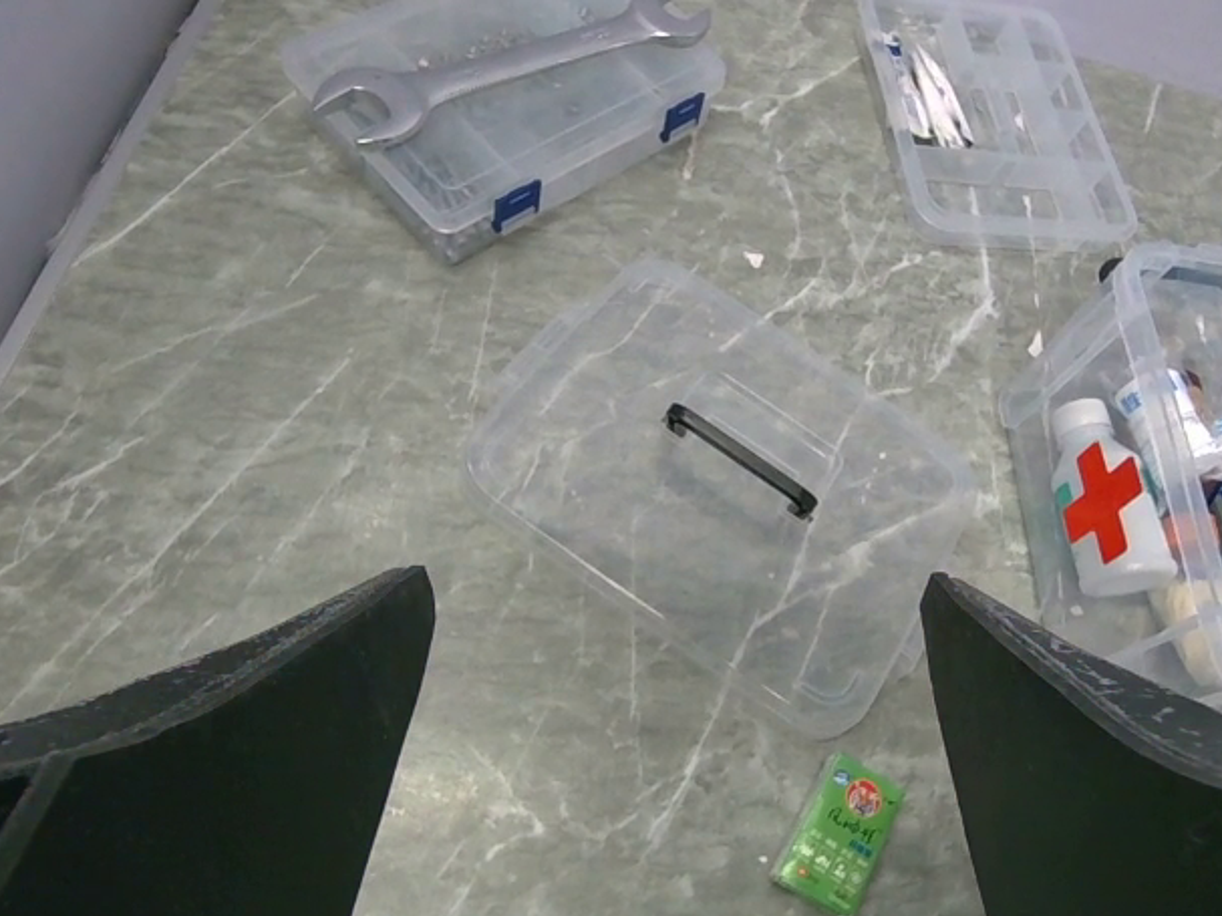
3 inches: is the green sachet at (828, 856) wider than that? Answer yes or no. no
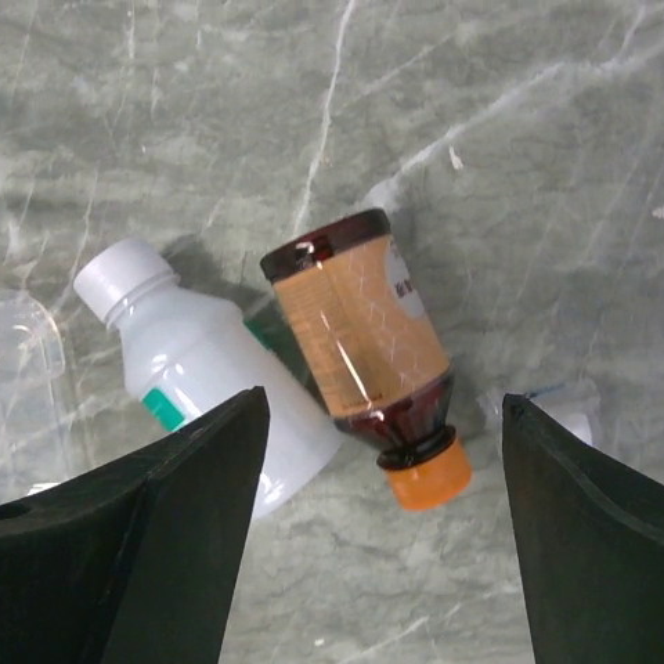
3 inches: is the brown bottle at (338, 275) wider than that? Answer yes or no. no
